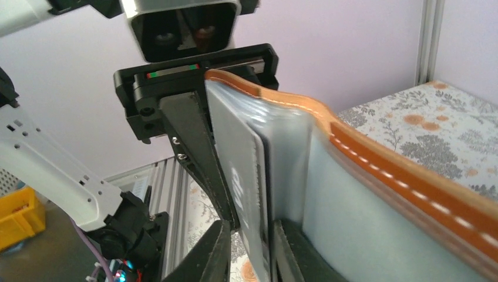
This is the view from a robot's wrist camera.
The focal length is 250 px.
wrist-cam vertical offset from the gripper axis to the brown leather at pixel <464, 212>:
4.2 cm up
the brown leather at pixel <464, 212> sideways correction:
3.6 cm right
